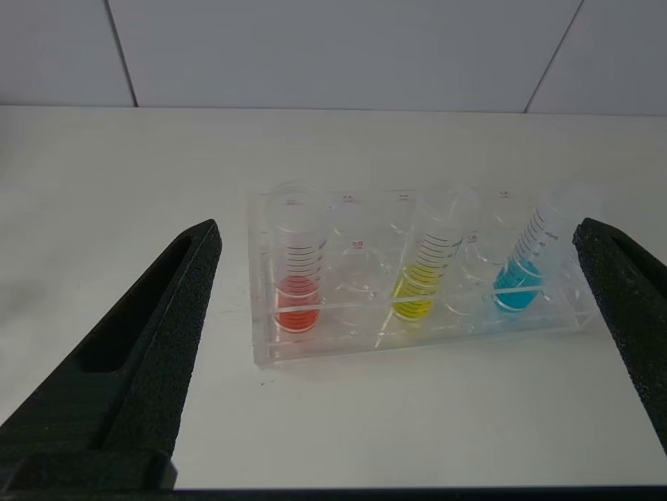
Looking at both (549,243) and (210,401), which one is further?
(210,401)

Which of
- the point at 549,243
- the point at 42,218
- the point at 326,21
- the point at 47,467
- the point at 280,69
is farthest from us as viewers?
the point at 280,69

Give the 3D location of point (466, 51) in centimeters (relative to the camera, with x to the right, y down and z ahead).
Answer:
(12.7, -19.0, 41.6)

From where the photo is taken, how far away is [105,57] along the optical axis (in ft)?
1.25

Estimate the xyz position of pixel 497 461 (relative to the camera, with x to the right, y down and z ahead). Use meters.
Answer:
(0.103, 0.132, 0.273)

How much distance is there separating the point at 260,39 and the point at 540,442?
376 millimetres

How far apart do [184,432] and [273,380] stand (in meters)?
0.06

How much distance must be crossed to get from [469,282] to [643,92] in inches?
13.97

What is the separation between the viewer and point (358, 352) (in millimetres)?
307

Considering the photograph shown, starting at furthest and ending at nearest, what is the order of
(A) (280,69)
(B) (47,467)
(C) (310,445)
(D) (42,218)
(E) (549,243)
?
1. (A) (280,69)
2. (D) (42,218)
3. (C) (310,445)
4. (E) (549,243)
5. (B) (47,467)

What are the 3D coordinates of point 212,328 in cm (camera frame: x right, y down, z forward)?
(-8.0, 5.2, 30.8)

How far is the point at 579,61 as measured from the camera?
1.447 feet

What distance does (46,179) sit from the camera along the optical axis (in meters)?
0.37

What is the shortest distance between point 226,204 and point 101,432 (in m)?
0.32

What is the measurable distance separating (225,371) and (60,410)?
0.763 ft

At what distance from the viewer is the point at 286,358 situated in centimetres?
29.8

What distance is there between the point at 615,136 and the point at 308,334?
0.42 meters

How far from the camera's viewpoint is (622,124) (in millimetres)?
497

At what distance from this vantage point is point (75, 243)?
334mm

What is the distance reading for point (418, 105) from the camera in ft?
1.51

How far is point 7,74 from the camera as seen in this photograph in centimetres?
38.3

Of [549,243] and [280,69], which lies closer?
[549,243]
